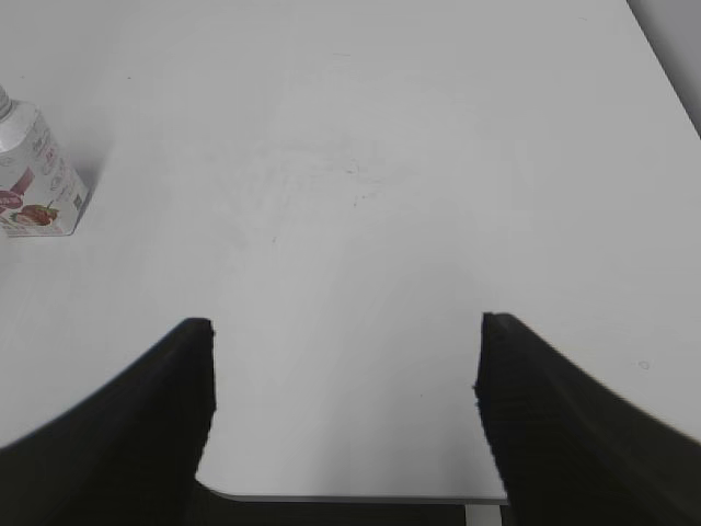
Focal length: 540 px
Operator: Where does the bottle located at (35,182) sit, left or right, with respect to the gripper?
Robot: left
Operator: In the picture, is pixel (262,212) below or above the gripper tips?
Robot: above
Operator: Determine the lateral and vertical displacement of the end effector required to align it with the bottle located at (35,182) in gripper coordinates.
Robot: left: 0.227 meters, down: 0.053 meters
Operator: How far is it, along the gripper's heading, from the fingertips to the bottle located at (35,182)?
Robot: approx. 0.293 meters
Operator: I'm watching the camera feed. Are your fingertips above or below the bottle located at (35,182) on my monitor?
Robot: below
